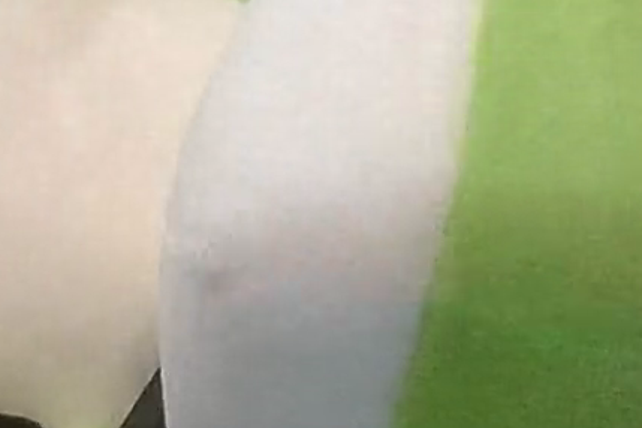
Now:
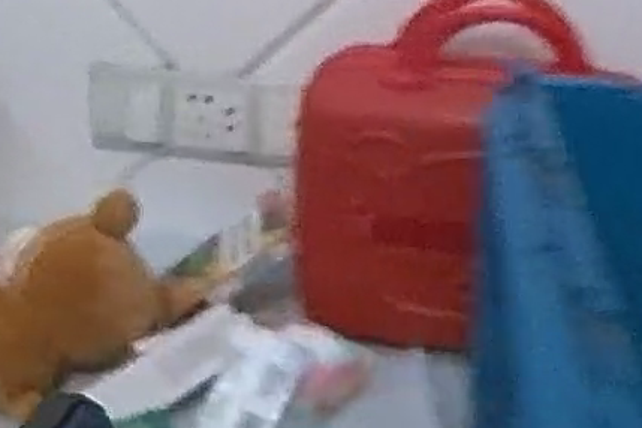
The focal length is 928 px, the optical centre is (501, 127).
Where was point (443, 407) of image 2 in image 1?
out of view
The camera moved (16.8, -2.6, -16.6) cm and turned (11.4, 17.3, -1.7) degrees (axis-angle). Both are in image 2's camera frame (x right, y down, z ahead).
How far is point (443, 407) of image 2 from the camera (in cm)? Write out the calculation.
In image 1: out of view, so can't triangulate
Depth by eye ≈ 67.6 cm
